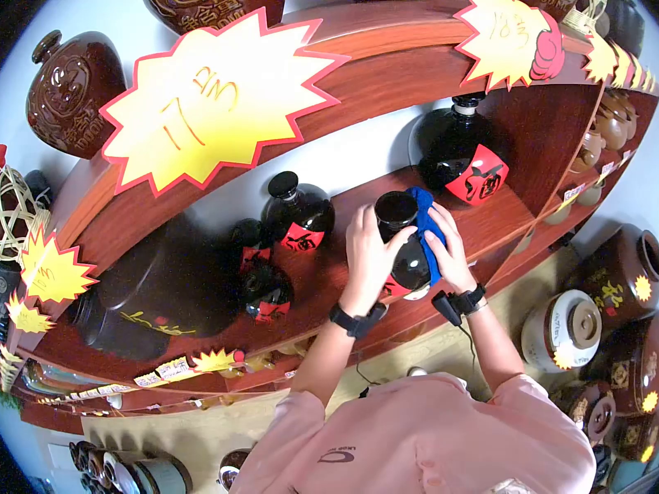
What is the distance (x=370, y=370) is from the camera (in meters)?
1.42

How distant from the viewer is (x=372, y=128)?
1.819 ft

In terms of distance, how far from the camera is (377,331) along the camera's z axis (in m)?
1.02

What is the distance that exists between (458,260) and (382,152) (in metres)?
0.34

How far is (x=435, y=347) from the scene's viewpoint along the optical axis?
1.35 metres

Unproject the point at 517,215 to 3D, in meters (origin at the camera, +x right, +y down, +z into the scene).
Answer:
(0.472, -0.083, 0.506)

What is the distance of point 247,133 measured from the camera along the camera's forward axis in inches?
5.35

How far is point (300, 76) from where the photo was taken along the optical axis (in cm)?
11.4

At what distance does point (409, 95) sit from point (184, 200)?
0.591ft

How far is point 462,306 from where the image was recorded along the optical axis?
0.38m

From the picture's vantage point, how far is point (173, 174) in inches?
5.36

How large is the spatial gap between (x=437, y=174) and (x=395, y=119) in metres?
0.18

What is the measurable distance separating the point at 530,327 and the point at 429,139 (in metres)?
1.29

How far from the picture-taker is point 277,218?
513 millimetres

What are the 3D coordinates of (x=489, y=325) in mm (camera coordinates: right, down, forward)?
(259, 127, 338)

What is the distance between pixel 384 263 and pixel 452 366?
1305 millimetres

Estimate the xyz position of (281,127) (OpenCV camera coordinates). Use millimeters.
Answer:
(-30, -73, 141)
